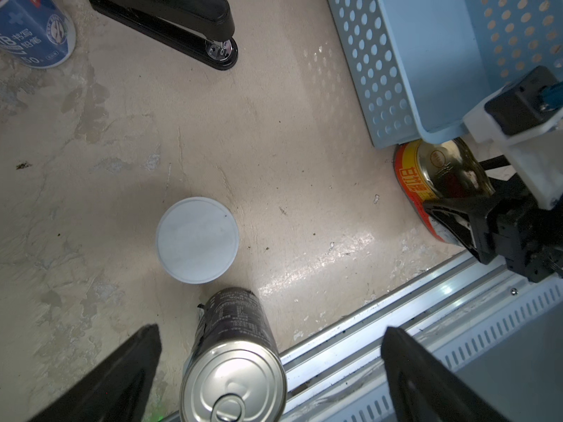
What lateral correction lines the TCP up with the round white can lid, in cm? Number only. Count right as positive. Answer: -6.0
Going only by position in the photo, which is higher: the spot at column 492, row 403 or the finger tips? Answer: the finger tips
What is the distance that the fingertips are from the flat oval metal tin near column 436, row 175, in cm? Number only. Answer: 26.0
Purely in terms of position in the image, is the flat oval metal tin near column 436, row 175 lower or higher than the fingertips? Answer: higher
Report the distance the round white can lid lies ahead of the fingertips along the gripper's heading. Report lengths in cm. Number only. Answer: 9.4
